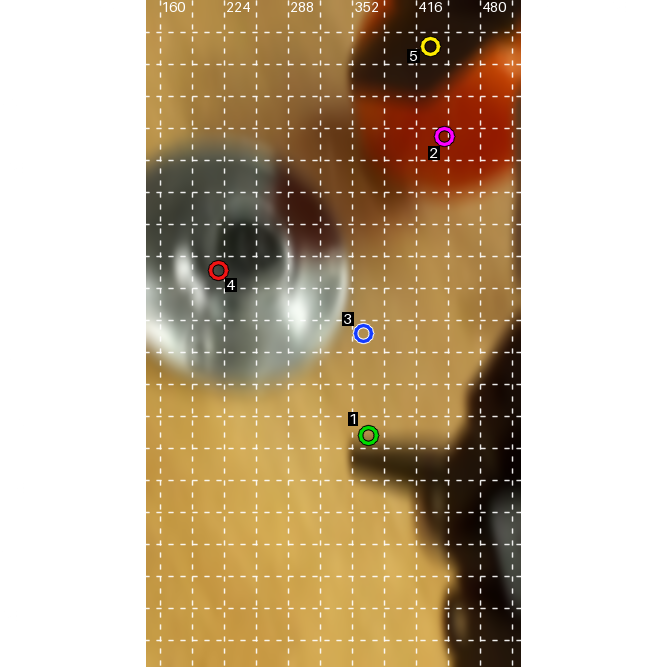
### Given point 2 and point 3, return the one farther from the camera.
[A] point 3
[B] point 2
A

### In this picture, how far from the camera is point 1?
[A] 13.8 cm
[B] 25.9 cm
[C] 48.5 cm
B

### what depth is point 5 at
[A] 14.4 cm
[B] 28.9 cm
A

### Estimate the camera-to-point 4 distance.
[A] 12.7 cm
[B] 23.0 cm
B

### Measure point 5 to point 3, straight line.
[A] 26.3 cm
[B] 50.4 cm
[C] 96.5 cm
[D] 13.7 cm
D

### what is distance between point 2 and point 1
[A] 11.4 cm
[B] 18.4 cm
A

